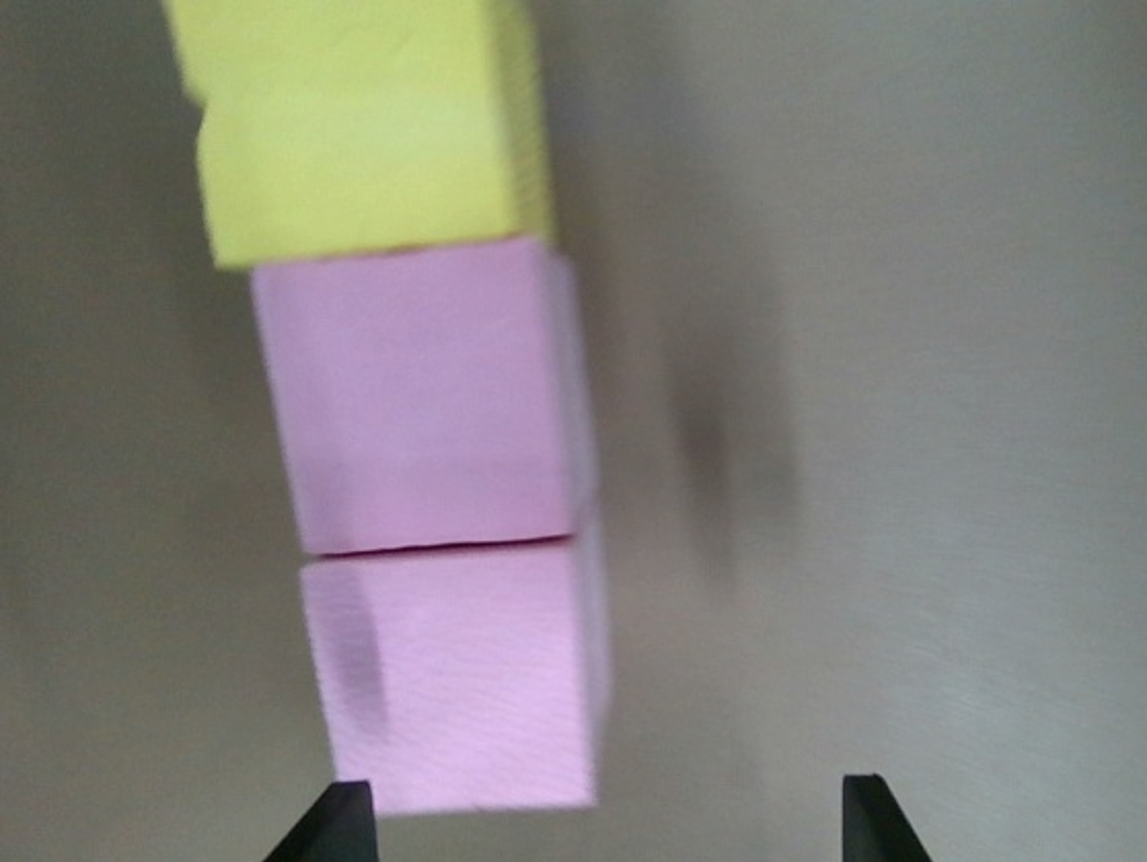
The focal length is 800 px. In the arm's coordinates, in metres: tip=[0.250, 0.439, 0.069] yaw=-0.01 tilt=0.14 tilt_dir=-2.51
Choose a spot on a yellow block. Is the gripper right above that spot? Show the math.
Yellow block: at (373, 124)
Spot straight below the gripper: (650, 650)
Gap right in the picture ≈ -0.044 m
Gap up in the picture ≈ 0.133 m
Picture right, in the arm's axes = (cos(yaw), sin(yaw)) = (cos(-0.01), sin(-0.01)) = (1.000, -0.010)
Picture up, in the arm's axes = (-sin(yaw), cos(yaw)) = (0.010, 1.000)
Move = gap right × picture right + gap up × picture up = -0.044 × (1.000, -0.010) + 0.133 × (0.010, 1.000) = (-0.043, 0.133) m
Goal = tip + move = (0.250, 0.439) + (-0.043, 0.133) = (0.207, 0.572) m
Length of the move = √((-0.043)² + 0.133²) = 0.140 m
Lined up (within 0.02 m)? 0.140 ≥ 0.02, so no
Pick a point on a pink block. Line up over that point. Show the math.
Pink block: at (426, 369)
Spot straight below the gripper: (650, 650)
Gap right in the picture ≈ -0.038 m
Gap up in the picture ≈ 0.086 m
Picture right, in the arm's axes = (cos(yaw), sin(yaw)) = (cos(-0.01), sin(-0.01)) = (1.000, -0.010)
Picture up, in the arm's axes = (-sin(yaw), cos(yaw)) = (0.010, 1.000)
Move = gap right × picture right + gap up × picture up = -0.038 × (1.000, -0.010) + 0.086 × (0.010, 1.000) = (-0.037, 0.086) m
Goal = tip + move = (0.250, 0.439) + (-0.037, 0.086) = (0.213, 0.525) m
Length of the move = √((-0.037)² + 0.086²) = 0.094 m
Lined up to begin with (within 0.02 m)? 0.094 ≥ 0.02, so no
